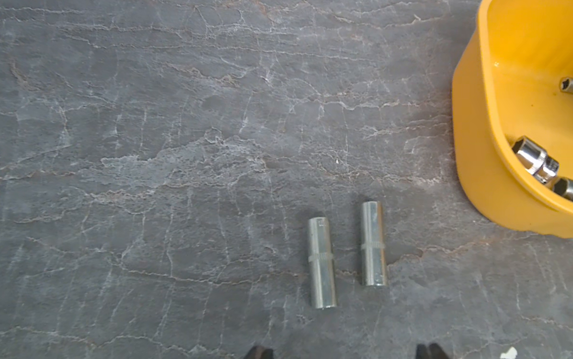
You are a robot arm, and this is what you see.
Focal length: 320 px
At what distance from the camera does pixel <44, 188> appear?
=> 21.3 centimetres.
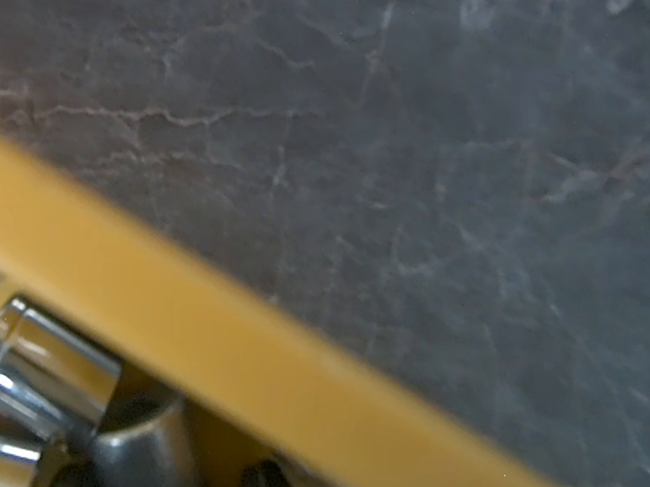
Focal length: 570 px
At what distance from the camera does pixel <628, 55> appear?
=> 11.2 centimetres.
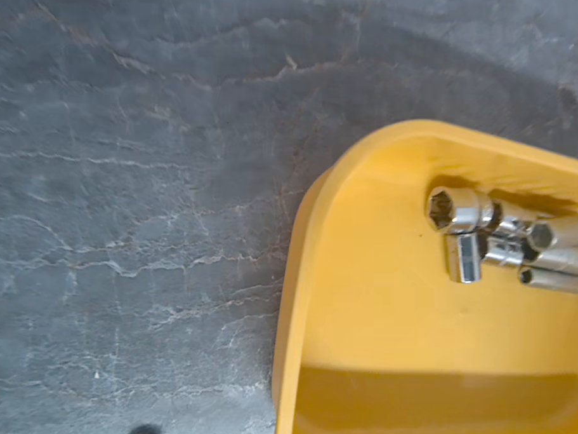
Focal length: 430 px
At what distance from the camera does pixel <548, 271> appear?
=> 23.9 centimetres.
